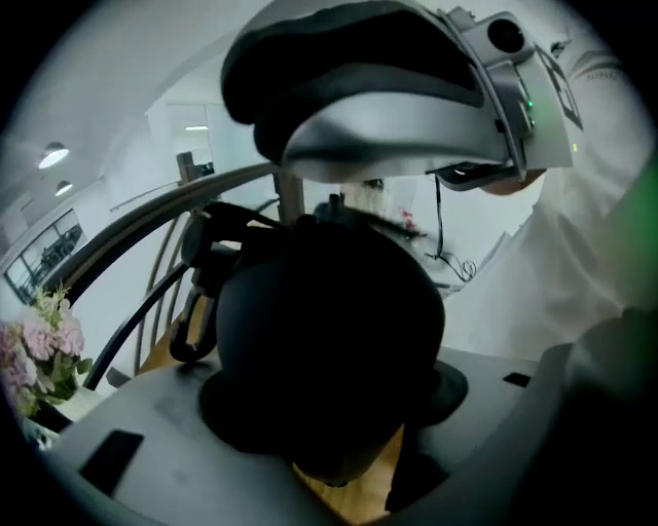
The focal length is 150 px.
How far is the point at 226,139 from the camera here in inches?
91.72

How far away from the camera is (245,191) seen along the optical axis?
293.4 centimetres

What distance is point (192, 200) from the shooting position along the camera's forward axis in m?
0.389

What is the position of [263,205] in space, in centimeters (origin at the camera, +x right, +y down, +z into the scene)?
(-37.9, -31.8, 80.5)

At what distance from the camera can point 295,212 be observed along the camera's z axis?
4.030 feet

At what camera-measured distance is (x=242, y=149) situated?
249.0 centimetres

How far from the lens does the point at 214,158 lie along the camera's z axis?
2.356 m

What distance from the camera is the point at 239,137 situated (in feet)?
7.699

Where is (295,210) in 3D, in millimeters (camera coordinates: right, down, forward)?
(-290, -429, 1218)

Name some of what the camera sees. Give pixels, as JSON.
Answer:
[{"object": "rounded case", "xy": [329, 339]}]

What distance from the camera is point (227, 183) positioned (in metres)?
0.516
